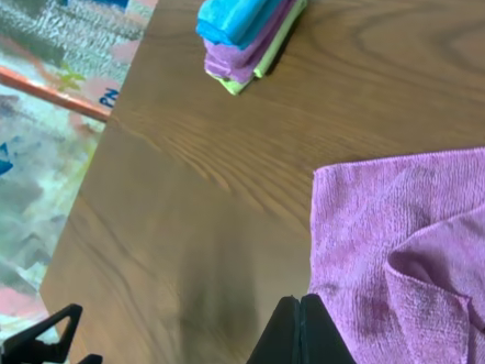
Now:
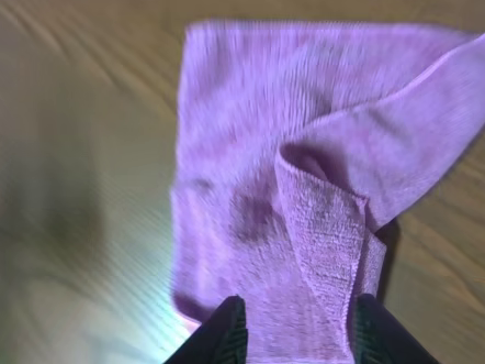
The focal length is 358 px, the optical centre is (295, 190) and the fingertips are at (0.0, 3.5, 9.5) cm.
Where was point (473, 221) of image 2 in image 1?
out of view
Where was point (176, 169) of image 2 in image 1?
[310, 276]
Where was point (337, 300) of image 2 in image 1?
out of view
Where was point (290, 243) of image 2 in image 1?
[404, 338]
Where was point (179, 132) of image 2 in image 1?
[312, 246]
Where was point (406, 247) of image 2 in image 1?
out of view
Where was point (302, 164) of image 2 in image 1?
[408, 269]
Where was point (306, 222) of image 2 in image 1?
[414, 319]
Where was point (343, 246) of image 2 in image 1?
[449, 340]
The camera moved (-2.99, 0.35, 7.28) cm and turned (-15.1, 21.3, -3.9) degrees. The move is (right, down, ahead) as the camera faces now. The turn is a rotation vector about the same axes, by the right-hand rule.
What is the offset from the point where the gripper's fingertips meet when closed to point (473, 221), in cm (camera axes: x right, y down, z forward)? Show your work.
Match in image 1: out of view, so can't triangulate
Estimated depth ≈ 24.5 cm
Right of the camera = (x − centre x) × depth / focal length = (473 − 295) × 24.5 / 358 = 12.2 cm
Down from the camera = (y − centre y) × depth / focal length = (221 − 190) × 24.5 / 358 = 2.1 cm
Offset = (right, down, depth) − fingertips = (12.2, 2.1, 24.5) − (0.0, 3.5, 9.5) = (12.2, -1.4, 15.0) cm
Between the fingers? no
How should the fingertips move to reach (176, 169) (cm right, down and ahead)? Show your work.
Match in image 1: (310, 276)
Lens distortion: small
Without the rotation = (310, 276) rotated by (15.1, -21.3, 3.9) degrees = (170, 177)
Disparity in y = 177 − 169 = 8 px, too small to triangulate
Estimated depth ≈ 30.9 cm
Right of the camera = (x − centre x) × depth / focal length = (176 − 295) × 30.9 / 358 = -10.3 cm
Down from the camera = (y − centre y) × depth / focal length = (169 − 190) × 30.9 / 358 = -1.8 cm
Offset = (right, down, depth) − fingertips = (-10.3, -1.8, 30.9) − (0.0, 3.5, 9.5) = (-10.3, -5.3, 21.4) cm
Between the fingers? no
